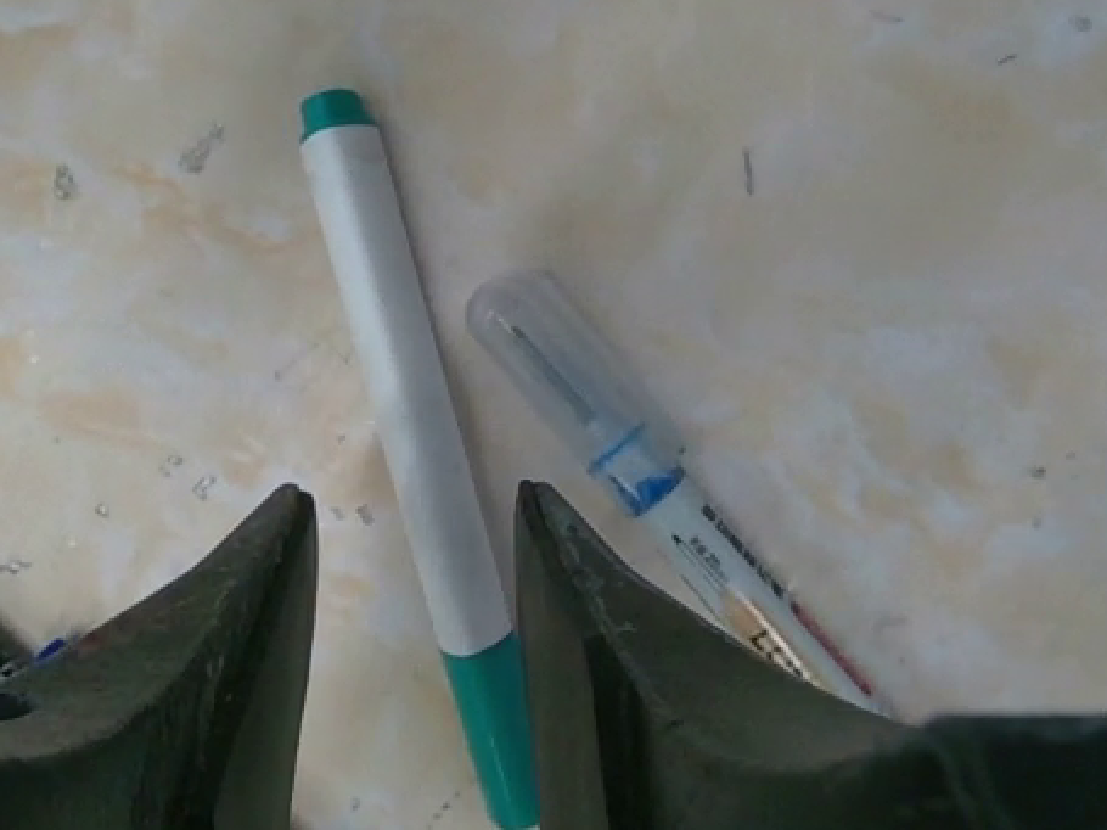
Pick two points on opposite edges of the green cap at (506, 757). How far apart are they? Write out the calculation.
Real size ~ 3.1 cm
Endpoints: (480, 653), (524, 828)
Size in the image = sqrt((524 - 480)**2 + (828 - 653)**2) = 180 px
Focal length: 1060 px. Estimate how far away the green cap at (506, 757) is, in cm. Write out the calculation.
Depth = focal length * real size / size in the image = 1060 * 3.1 / 180 = 18.3 cm
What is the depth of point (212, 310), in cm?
18.0
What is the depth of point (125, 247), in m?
0.18
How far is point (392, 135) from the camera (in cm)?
17.6
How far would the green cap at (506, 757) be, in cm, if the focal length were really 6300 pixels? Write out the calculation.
Depth = focal length * real size / size in the image = 6300 * 3.1 / 180 = 108.5 cm
